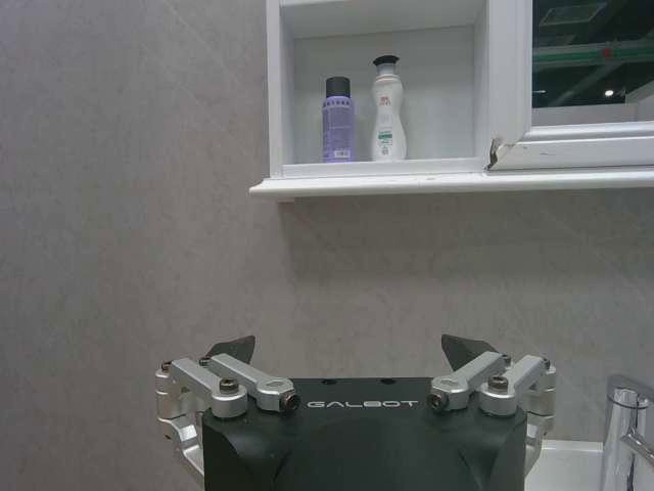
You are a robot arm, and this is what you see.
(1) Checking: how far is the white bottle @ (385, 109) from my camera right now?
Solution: About 54.0 centimeters
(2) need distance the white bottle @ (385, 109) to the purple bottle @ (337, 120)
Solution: About 6.6 centimeters
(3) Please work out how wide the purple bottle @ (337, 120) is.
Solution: About 4.5 centimeters
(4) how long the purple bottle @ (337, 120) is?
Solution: About 12.3 centimeters
